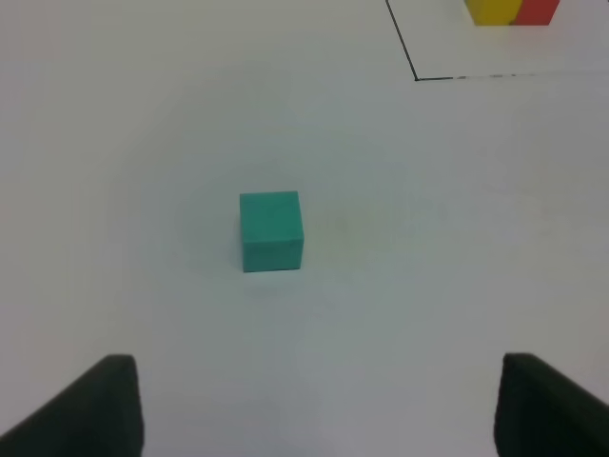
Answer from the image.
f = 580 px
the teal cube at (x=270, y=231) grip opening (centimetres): 3.9
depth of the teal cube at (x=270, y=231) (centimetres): 36.5
